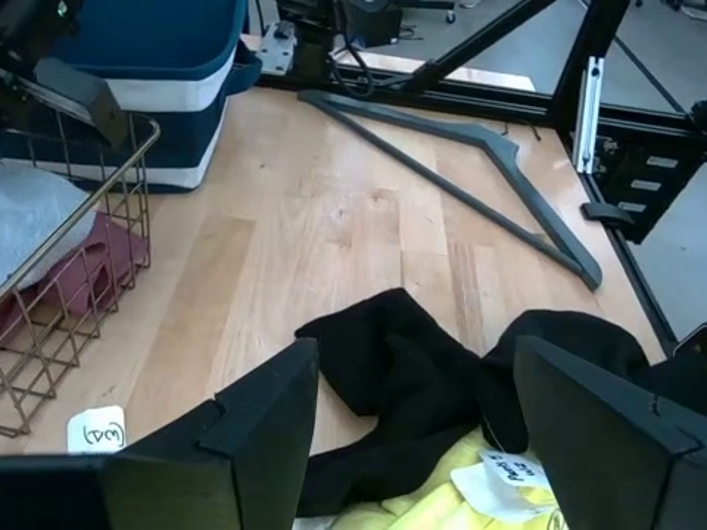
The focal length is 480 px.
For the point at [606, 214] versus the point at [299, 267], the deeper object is the point at [606, 214].
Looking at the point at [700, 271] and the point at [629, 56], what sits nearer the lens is the point at [700, 271].
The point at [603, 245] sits 50.1 centimeters from the camera.
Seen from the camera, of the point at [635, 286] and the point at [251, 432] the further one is the point at [635, 286].
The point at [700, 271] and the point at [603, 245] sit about 177.3 centimeters from each other.
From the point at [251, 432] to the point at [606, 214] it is 56.0 centimeters.
